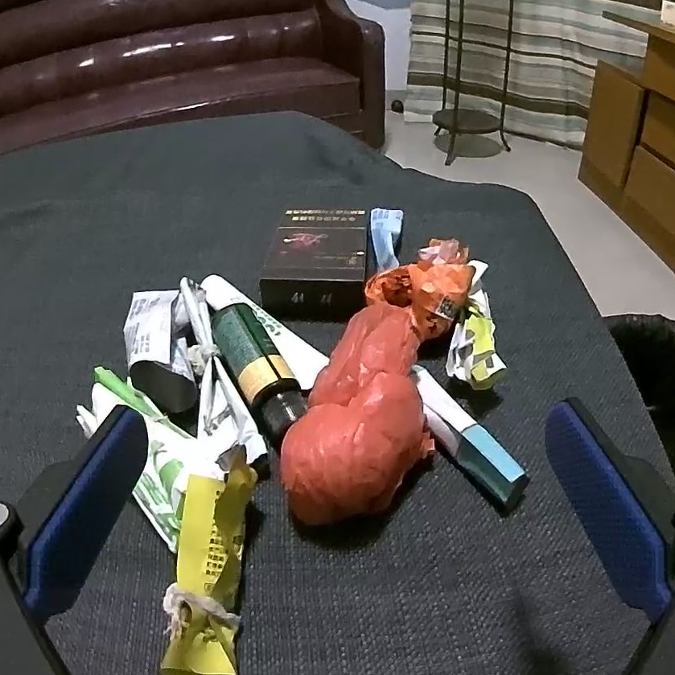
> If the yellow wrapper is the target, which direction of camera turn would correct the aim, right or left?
left
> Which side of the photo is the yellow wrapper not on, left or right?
right
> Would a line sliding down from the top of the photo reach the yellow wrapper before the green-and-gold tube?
no
